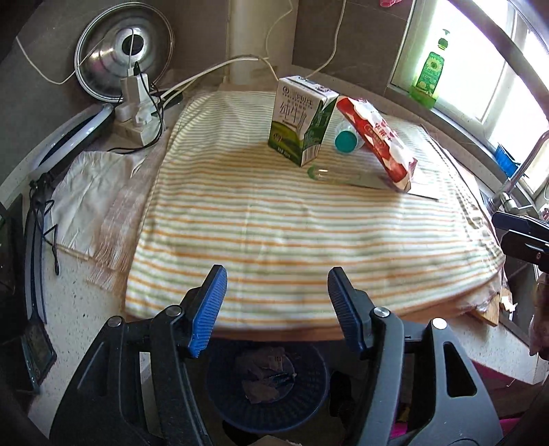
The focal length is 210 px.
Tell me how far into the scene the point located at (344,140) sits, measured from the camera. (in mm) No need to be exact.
273 millimetres
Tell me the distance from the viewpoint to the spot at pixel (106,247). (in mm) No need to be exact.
165 millimetres
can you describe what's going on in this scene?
a dark gripper with two pointed fingers is held over a speckled countertop covered by a large cloth. a few items sit near the back of the cloth by a window, and there are cables and electronics on the left. below the counter's edge there's a dark round bin with some crumpled stuff in it.
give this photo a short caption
robot gripper over a cluttered counter
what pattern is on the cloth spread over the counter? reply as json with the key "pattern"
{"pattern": "stripes"}
